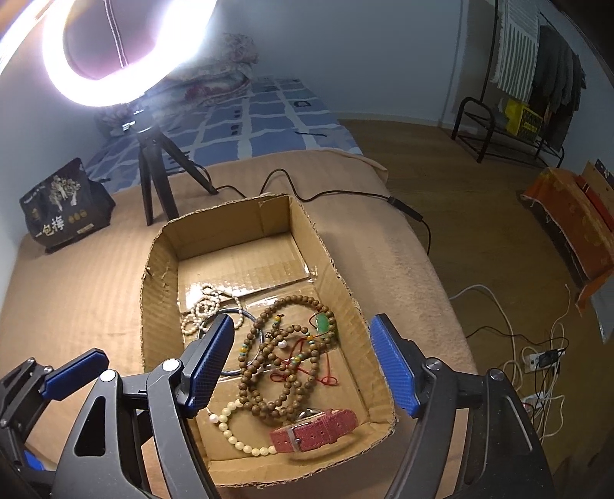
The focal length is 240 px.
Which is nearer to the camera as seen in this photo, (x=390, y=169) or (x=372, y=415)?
(x=372, y=415)

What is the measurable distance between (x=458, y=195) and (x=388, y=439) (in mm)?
1072

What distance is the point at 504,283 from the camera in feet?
1.97

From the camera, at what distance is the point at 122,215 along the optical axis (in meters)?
0.35

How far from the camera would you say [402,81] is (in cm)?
118.3

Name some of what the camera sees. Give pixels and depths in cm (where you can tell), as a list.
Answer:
- red watch strap [315,430]: 12.0 cm
- black tripod [162,187]: 25.0 cm
- small white bead strand [203,307]
- black snack bag [65,207]
- green pendant [324,323]: 22.0 cm
- cream bead bracelet [238,434]

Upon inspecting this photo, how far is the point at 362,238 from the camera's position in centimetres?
30.4

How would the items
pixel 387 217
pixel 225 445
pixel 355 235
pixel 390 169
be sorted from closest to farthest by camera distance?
pixel 225 445
pixel 355 235
pixel 387 217
pixel 390 169

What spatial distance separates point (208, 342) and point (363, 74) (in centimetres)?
165.9

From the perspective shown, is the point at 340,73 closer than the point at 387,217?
No

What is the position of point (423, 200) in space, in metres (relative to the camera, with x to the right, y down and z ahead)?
(0.503, -0.228, 0.867)

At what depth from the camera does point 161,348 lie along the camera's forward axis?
0.17 m

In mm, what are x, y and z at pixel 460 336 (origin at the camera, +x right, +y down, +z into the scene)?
(185, 95, 219)

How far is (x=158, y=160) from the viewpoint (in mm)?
234

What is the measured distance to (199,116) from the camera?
27.81 inches

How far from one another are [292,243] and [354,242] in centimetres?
7.9

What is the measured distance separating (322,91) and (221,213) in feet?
4.62

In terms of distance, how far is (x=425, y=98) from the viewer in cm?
127.1
